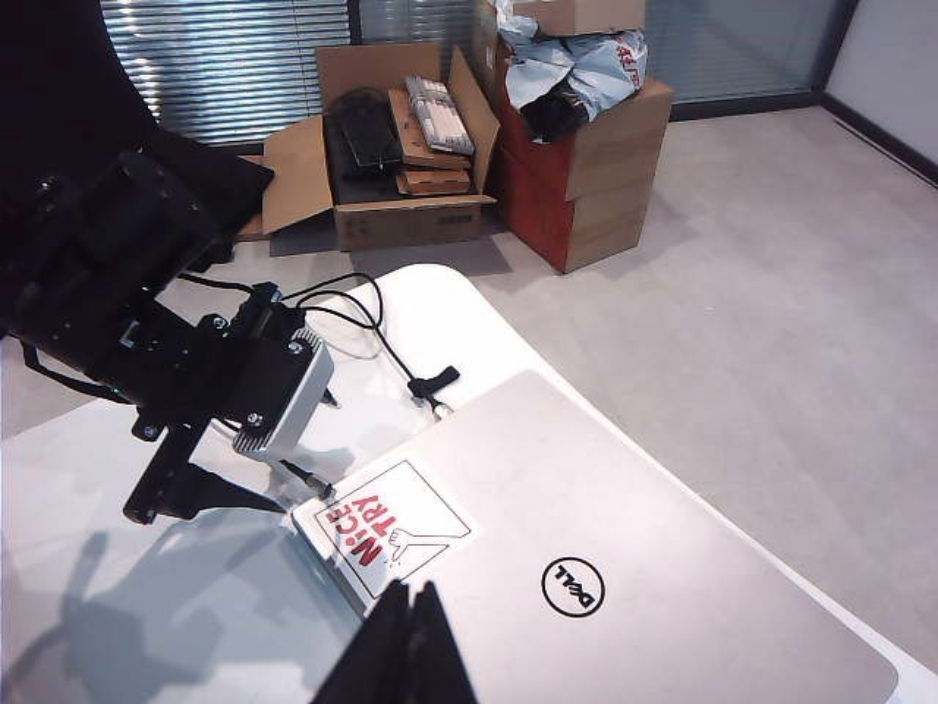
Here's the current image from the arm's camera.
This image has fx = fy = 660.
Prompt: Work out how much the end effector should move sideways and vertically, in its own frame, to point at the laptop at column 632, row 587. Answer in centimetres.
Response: Right by 10.3cm, down by 27.2cm.

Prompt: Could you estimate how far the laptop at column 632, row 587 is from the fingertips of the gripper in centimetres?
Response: 36.8cm.

